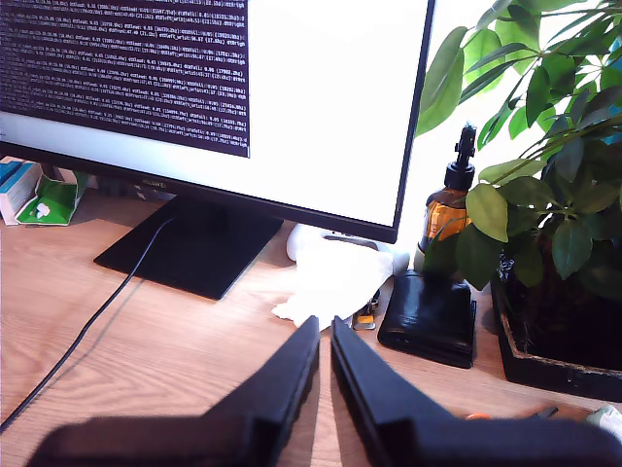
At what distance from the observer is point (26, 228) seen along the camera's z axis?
626mm

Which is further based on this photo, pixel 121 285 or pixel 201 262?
pixel 201 262

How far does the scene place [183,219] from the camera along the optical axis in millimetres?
639

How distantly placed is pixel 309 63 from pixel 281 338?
272 mm

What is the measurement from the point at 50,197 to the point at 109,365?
0.355 meters

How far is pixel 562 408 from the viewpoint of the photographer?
40.4 centimetres

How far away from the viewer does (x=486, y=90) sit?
0.428 m

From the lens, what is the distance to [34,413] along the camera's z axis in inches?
15.30

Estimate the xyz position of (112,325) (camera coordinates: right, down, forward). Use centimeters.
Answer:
(-21.9, 9.9, 47.7)

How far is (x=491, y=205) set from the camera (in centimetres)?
36.9

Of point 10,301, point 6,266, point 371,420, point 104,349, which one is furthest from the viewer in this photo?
point 6,266

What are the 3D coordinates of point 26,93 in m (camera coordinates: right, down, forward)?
(-0.335, -0.162, 0.513)

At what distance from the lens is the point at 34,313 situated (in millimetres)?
489

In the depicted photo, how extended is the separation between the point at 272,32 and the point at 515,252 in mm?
286

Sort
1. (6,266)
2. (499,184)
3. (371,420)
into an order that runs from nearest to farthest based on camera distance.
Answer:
1. (371,420)
2. (499,184)
3. (6,266)

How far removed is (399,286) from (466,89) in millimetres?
217

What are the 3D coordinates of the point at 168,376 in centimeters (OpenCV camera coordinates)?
(-14.1, 13.6, 42.4)

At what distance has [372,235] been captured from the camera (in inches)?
16.78

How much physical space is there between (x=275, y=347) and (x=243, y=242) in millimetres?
184

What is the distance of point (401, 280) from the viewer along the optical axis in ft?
1.660

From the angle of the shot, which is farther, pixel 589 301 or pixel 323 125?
pixel 589 301

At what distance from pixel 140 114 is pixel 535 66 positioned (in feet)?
1.275

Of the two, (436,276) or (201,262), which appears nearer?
(436,276)
